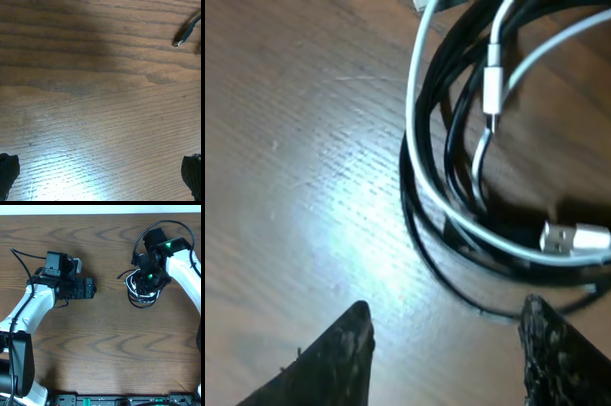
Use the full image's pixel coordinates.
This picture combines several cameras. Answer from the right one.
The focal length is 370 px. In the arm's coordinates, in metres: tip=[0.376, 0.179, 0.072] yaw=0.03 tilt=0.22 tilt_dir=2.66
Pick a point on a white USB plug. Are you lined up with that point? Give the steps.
White USB plug: pixel (575, 238)
Going straight down, the gripper lands at: (469, 230)
Error right in the image ≈ 0.043 m
Error up in the image ≈ 0.002 m
Image right, in the arm's axes = (cos(yaw), sin(yaw)) = (cos(0.03), sin(0.03)) = (1.000, 0.030)
Image up, in the arm's axes = (-sin(yaw), cos(yaw)) = (-0.030, 1.000)
Move = error right × image right + error up × image up = 0.043 × (1.000, 0.030) + 0.002 × (-0.030, 1.000) = (0.043, 0.003) m
New position = tip + move = (0.376, 0.179) + (0.043, 0.003) = (0.419, 0.182) m
Distance to move = √(0.043² + 0.003²) = 0.043 m
Lined up (within 0.02 m)? 0.043 ≥ 0.02, so no
